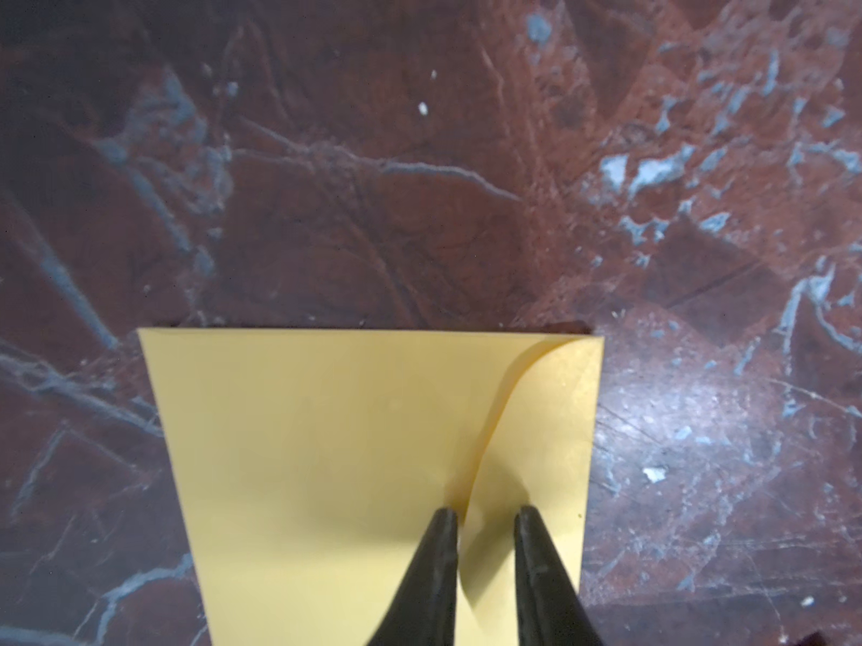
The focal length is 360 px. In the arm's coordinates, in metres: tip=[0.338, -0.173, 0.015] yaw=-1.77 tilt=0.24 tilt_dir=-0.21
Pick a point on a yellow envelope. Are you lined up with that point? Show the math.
Yellow envelope: at (332, 432)
Spot straight below the gripper: (486, 523)
Gap right in the picture ≈ -0.039 m
Gap up in the picture ≈ 0.025 m
Picture right, in the arm's axes = (cos(yaw), sin(yaw)) = (cos(-1.77), sin(-1.77)) = (-0.198, -0.980)
Picture up, in the arm's axes = (-sin(yaw), cos(yaw)) = (0.980, -0.198)
Move = gap right * picture right + gap up * picture up = -0.039 * (-0.198, -0.980) + 0.025 * (0.980, -0.198) = (0.032, 0.033) m
Goal = tip + move = (0.338, -0.173) + (0.032, 0.033) = (0.370, -0.140) m
Length of the move = sqrt(0.032^2 + 0.033^2) = 0.046 m
Lined up (within 0.02 m)? 0.046 >= 0.02, so no
